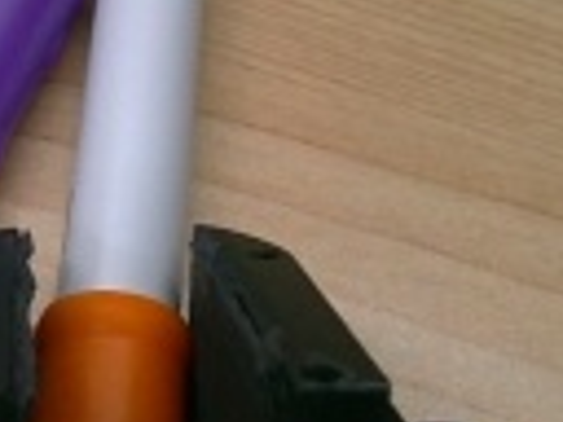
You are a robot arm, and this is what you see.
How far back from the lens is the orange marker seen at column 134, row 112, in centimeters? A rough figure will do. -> 10 centimeters
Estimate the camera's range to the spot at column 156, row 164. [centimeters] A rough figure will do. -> 10 centimeters
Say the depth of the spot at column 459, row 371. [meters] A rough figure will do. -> 0.12 meters
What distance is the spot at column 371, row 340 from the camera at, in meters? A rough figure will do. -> 0.12 meters
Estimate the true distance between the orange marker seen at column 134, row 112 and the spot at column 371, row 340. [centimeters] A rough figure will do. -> 4 centimeters
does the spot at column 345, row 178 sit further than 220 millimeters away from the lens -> No
